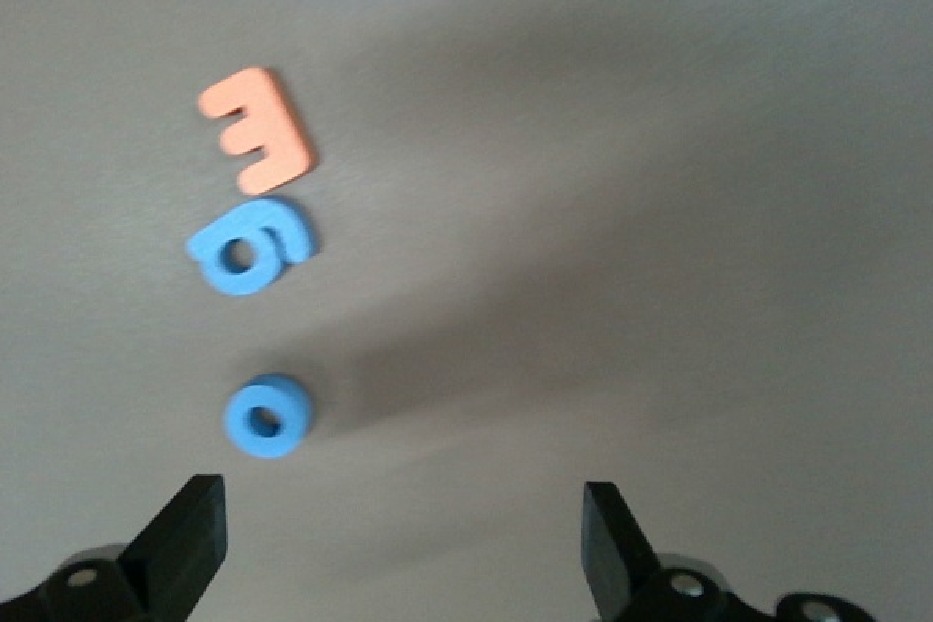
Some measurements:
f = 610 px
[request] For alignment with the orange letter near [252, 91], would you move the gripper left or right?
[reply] Left, judging by the image.
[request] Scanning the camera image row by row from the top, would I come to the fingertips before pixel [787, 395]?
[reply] No.
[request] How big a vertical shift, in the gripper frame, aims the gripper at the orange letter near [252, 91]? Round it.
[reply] The orange letter near [252, 91] is 4 in up.
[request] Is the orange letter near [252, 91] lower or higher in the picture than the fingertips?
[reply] In the picture, the orange letter near [252, 91] appears higher than the fingertips.
